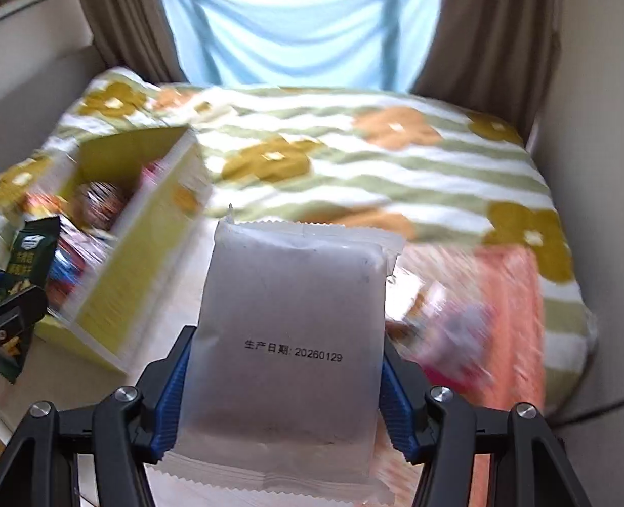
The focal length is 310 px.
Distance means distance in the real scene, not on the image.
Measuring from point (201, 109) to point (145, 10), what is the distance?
0.717 metres

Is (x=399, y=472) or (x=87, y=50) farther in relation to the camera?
(x=87, y=50)

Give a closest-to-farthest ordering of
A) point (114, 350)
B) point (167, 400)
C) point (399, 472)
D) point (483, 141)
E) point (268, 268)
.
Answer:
point (167, 400) < point (268, 268) < point (399, 472) < point (114, 350) < point (483, 141)

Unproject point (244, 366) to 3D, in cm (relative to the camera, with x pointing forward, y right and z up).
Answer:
(8.5, -1.9, -3.3)

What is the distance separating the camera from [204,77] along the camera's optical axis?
1.408m

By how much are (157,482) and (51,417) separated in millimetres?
249

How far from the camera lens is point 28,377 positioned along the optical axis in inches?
10.18

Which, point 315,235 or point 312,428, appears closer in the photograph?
point 312,428

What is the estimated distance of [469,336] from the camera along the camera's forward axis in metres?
0.252

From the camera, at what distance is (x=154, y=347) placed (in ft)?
0.998

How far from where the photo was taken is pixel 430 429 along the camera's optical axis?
67mm

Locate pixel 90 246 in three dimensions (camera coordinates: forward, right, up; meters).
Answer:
(0.266, -0.231, 0.008)

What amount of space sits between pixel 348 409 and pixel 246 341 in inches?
1.45

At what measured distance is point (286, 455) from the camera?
77 mm

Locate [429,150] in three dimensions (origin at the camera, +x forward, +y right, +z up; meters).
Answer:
(0.847, 0.356, 0.306)

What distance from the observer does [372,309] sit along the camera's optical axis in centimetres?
9.9

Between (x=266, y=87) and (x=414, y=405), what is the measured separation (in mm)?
1251

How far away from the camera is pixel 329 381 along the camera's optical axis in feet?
0.280

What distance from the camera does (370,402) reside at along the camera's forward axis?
8.6 centimetres

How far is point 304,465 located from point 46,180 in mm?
509

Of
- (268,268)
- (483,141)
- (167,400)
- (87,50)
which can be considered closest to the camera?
(167,400)

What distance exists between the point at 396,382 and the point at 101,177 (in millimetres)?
537

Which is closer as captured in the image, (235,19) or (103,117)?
(103,117)
